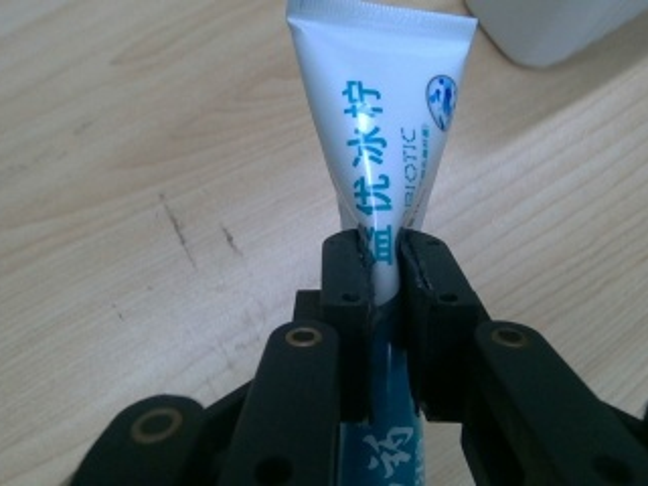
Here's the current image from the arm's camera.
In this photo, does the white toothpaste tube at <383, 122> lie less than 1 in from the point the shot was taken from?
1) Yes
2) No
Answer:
2
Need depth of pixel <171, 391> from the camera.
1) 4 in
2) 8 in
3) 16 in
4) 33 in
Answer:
2
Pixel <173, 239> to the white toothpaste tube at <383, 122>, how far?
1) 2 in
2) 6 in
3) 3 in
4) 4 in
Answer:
2
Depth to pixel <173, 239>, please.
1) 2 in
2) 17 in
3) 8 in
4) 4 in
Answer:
3
